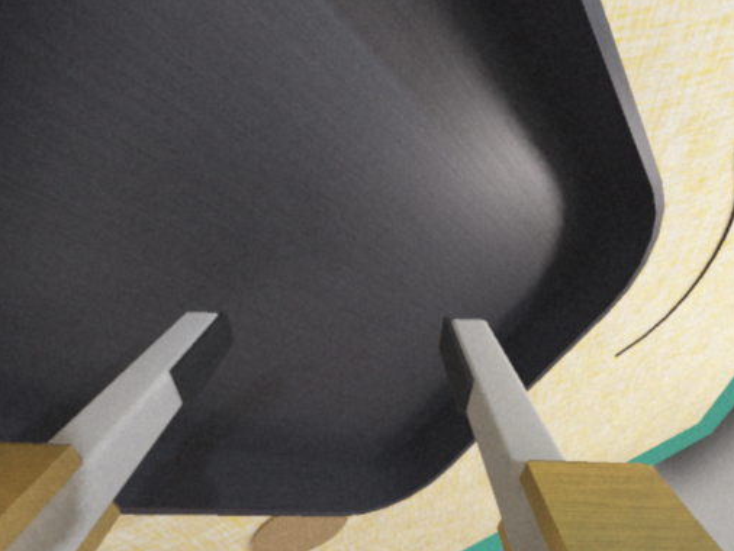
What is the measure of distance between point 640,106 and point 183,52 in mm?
238

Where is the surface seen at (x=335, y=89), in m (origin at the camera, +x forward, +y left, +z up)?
(0.113, 0.013, 0.076)

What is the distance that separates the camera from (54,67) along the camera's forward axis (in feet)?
0.288

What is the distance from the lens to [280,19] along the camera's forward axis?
0.099 metres

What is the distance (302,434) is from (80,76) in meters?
0.216

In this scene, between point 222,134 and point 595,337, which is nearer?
point 222,134

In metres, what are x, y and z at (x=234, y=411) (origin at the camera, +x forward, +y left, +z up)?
(0.173, 0.083, -0.084)

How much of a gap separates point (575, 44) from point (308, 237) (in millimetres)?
134

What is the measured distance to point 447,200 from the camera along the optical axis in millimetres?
152

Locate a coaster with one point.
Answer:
(295, 534)

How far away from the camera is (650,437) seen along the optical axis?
498mm

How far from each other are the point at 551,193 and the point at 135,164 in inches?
8.34

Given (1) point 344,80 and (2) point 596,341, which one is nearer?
(1) point 344,80

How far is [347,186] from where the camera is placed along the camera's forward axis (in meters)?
0.132

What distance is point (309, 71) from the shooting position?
0.354ft

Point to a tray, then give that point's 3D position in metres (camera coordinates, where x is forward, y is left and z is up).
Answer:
(306, 224), at (0.134, 0.029, 0.025)

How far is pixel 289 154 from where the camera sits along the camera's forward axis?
0.119m

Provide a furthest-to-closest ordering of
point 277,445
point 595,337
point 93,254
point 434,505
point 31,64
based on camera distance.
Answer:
point 434,505, point 595,337, point 277,445, point 93,254, point 31,64

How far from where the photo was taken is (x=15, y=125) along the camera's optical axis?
91mm
